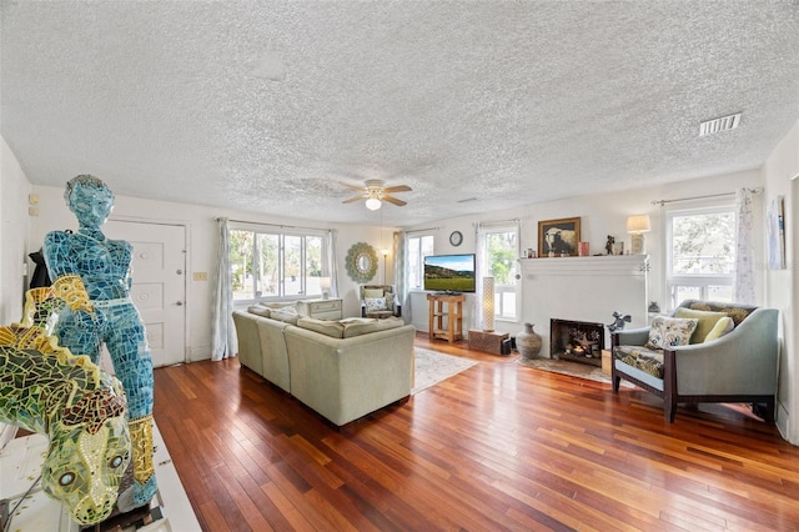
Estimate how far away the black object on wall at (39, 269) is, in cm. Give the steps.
Endpoints: (39, 249), (43, 287)
Real size ≈ 37.7 cm
Apparent size = √((43 - 39)² + (287 - 249)²) = 38 px
Focal length ≈ 310 px
Distance from the camera = focal length × real size / apparent size = 310 × 37.7 / 38 = 307.6 cm
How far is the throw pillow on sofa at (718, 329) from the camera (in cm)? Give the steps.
Endpoints: (703, 342), (734, 322)
Real size ≈ 32.3 cm
Apparent size = √((734 - 703)² + (342 - 322)²) = 37 px
Distance from the camera = focal length × real size / apparent size = 310 × 32.3 / 37 = 270.6 cm
